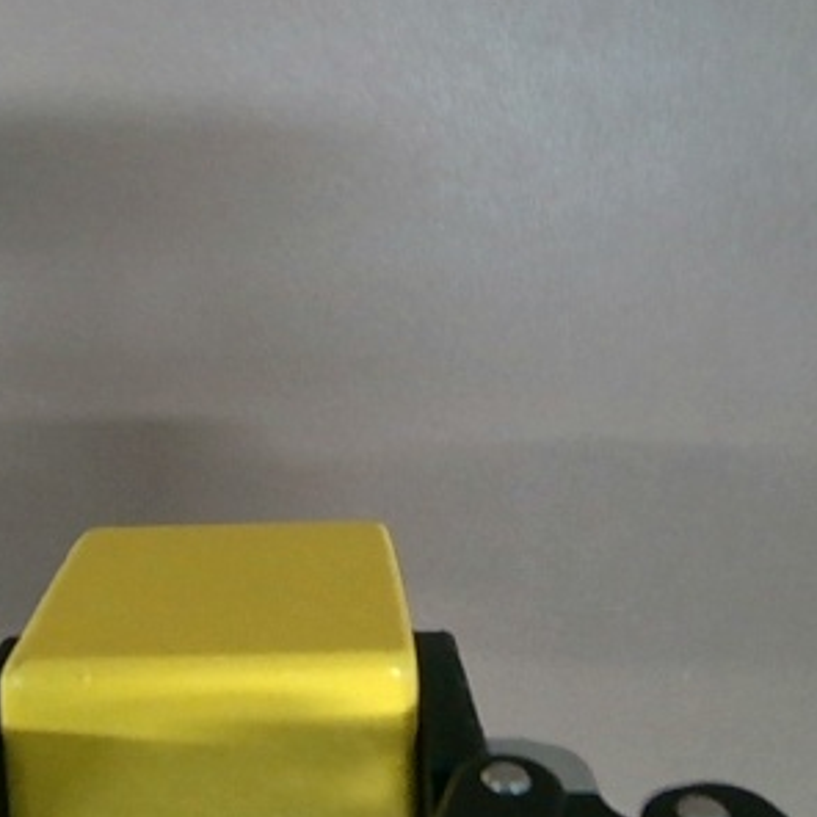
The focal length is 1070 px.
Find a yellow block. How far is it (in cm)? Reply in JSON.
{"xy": [208, 680], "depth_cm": 12.4}
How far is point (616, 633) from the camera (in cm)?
25.8
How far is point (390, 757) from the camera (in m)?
0.124
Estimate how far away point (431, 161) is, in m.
0.241
